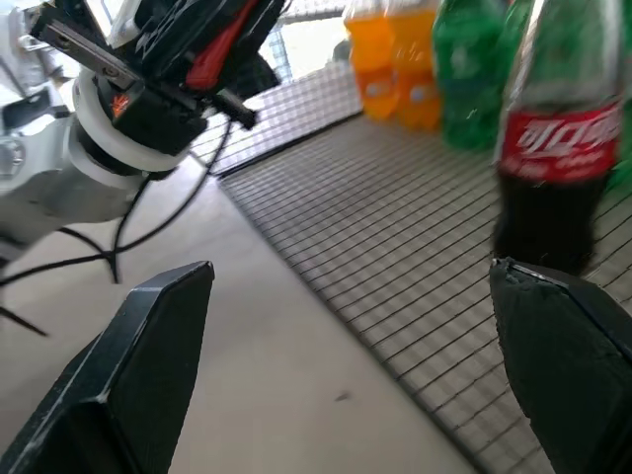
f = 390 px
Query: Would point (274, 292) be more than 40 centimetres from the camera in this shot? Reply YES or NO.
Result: NO
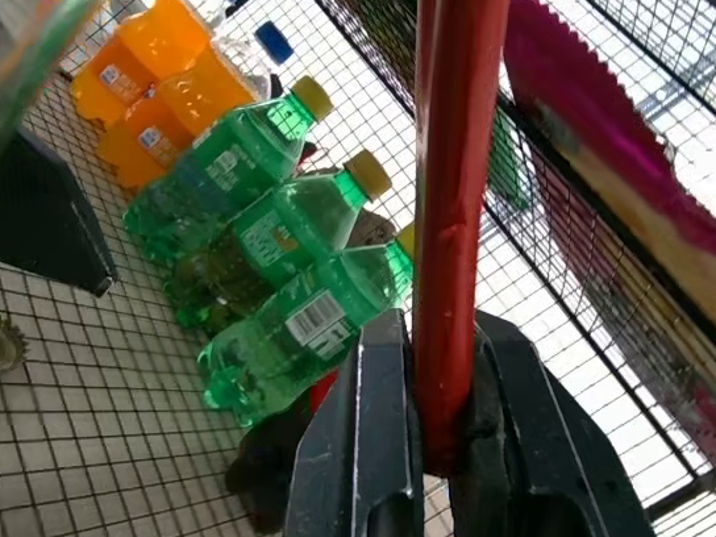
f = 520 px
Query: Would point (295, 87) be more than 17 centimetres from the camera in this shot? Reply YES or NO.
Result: YES
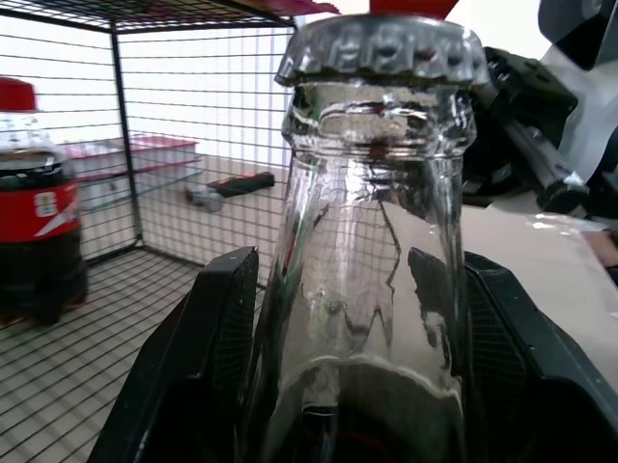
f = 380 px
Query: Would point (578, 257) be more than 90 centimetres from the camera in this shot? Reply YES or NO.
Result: NO
